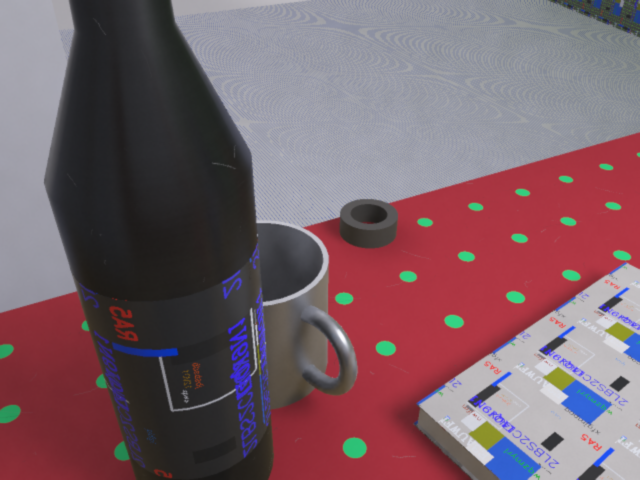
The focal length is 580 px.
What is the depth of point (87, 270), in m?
0.208
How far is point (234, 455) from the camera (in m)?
0.275
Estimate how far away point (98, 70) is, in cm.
18.0
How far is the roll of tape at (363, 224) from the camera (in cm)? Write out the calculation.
Real size ≈ 4.7 cm
Opposite edges: (340, 224), (396, 224)
Apparent size = 396 - 340 = 56 px
Depth = focal length · real size / apparent size = 580 · 4.7 / 56 = 48.7 cm
